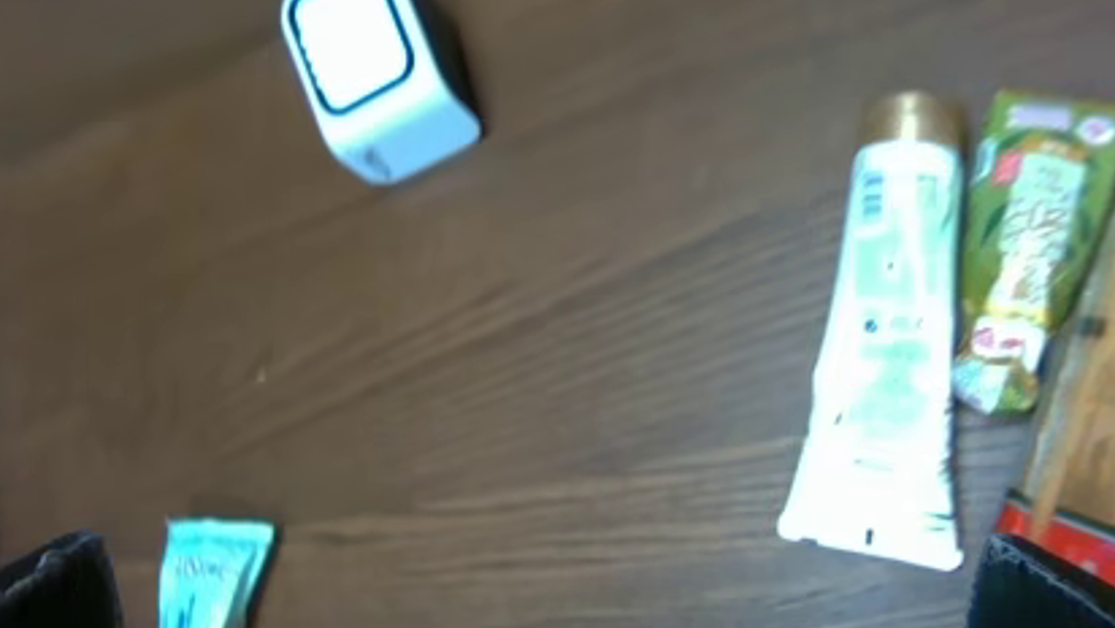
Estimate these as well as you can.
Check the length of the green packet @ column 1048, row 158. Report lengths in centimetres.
13.6 cm
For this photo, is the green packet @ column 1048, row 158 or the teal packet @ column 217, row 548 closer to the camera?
The green packet
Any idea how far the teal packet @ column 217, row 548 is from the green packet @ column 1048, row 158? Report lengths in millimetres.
509 mm
